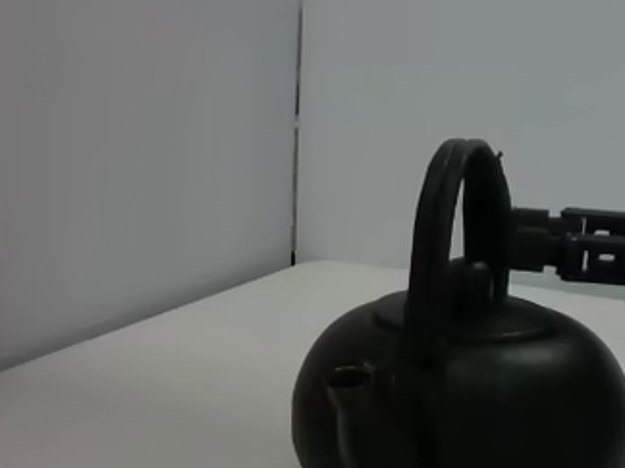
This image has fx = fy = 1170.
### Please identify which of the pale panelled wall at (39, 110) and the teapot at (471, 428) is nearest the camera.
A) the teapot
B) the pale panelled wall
A) the teapot

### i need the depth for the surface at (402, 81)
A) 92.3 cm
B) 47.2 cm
A) 92.3 cm

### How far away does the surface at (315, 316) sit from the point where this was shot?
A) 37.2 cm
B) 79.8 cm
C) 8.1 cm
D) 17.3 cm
B) 79.8 cm

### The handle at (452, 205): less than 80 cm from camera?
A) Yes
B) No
A) Yes

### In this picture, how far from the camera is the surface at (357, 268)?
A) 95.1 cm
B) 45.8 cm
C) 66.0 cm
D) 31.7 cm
A) 95.1 cm

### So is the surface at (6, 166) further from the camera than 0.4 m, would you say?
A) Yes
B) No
A) Yes

